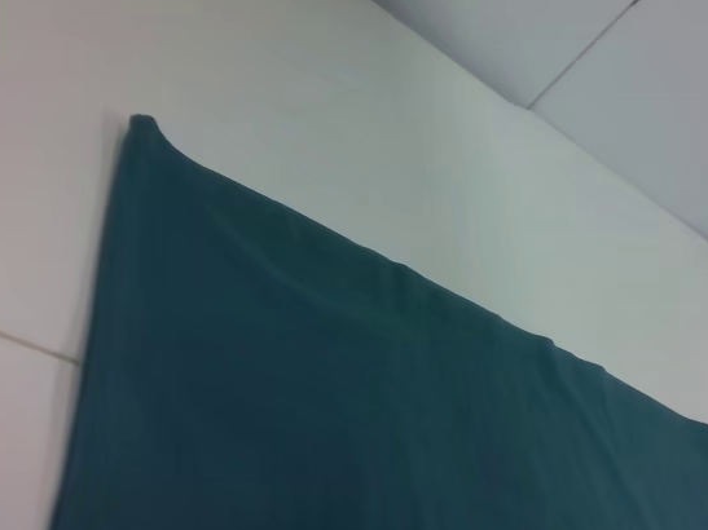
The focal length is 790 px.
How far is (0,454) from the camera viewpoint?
0.25 metres

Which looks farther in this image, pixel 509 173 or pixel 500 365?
pixel 509 173

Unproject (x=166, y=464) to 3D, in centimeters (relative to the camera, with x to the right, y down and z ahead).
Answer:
(-6.7, 7.2, 28.4)

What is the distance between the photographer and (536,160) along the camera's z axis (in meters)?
0.80

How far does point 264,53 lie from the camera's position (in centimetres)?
56.0

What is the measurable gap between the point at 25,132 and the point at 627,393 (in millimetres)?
436

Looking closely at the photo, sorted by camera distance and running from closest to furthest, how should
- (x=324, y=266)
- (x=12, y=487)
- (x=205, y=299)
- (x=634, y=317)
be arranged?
(x=12, y=487) < (x=205, y=299) < (x=324, y=266) < (x=634, y=317)

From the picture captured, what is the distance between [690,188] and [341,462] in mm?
794

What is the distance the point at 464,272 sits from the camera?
1.774 feet

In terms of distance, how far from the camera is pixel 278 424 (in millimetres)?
333

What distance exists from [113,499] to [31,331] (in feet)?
0.23

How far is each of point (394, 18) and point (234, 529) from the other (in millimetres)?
622

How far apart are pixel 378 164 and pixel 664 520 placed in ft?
0.98

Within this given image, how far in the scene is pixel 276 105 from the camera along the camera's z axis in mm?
522

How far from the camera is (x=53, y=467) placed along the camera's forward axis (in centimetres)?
26.0

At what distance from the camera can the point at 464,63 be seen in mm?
845

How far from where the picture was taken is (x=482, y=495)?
390 millimetres

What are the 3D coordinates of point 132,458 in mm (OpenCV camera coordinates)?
(-77, 68, 277)

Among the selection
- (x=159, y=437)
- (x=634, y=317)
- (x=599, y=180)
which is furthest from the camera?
(x=599, y=180)

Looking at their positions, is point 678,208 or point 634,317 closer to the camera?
point 634,317

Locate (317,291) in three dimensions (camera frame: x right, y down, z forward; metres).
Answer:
(-0.019, 0.014, 0.412)

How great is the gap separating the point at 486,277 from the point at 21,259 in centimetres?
33.6

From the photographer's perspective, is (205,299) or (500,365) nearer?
(205,299)
